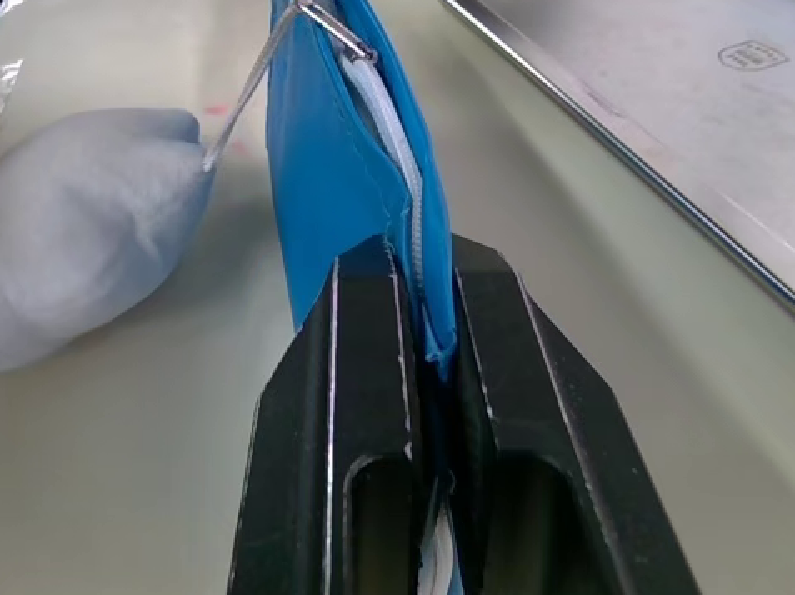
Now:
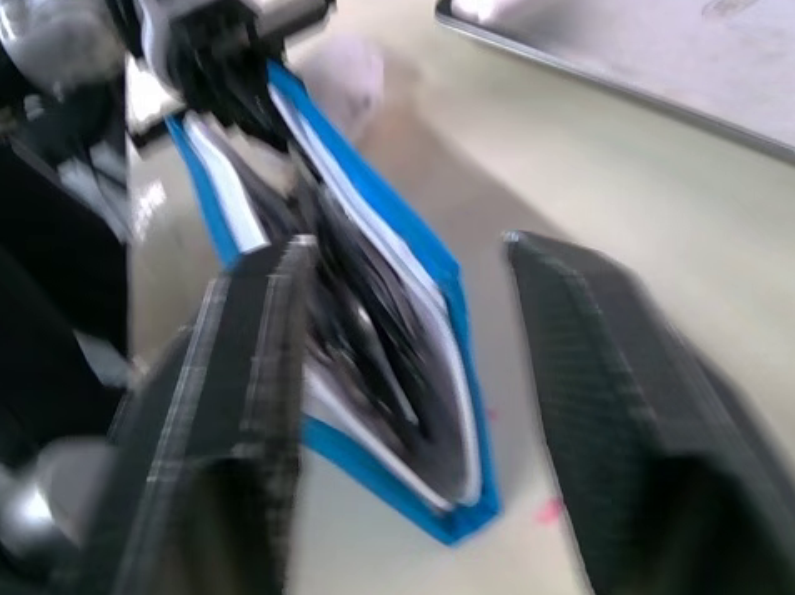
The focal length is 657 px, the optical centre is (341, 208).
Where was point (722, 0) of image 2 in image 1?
[746, 49]
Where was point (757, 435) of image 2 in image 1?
on the gripper
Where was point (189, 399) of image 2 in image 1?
on the gripper
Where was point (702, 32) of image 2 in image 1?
[711, 81]
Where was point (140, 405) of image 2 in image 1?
on the gripper
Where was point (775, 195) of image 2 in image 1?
[745, 348]
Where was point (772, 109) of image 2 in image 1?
[772, 215]
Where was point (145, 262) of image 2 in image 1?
out of view
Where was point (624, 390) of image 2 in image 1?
on the gripper
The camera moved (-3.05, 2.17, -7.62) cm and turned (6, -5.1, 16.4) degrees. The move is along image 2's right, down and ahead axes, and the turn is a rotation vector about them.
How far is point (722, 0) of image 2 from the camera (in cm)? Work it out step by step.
Same point in image 1: (746, 49)
Lens distortion: too large to triangulate
Estimated depth ≈ 32.6 cm
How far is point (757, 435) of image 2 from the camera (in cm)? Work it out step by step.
Same point in image 1: it moves with the camera, so can't triangulate
Estimated depth ≈ 6.1 cm
